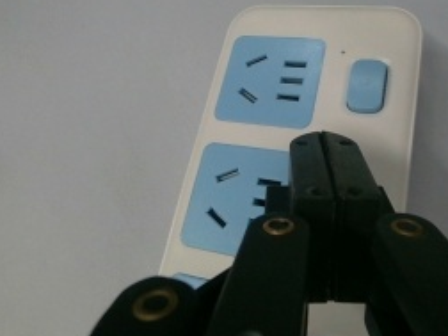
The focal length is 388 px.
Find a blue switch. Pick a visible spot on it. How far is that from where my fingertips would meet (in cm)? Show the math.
Where the fingertips would meet: pixel (310, 157), depth ≈ 11.2 cm
Blue switch: pixel (367, 86), depth ≈ 12.3 cm
Ahead = object depth − fingertip depth = 12.3 − 11.2 = 1.1 cm
Right of the fingertips ≈ 1.9 cm
Down from the fingertips ≈ -2.2 cm
Distance = √(ahead² + right² + down²) = √(1.1² + 1.9² + (-2.2)²) = 3.1 cm
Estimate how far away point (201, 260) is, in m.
0.12
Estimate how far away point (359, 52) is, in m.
0.13
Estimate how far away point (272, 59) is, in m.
0.14
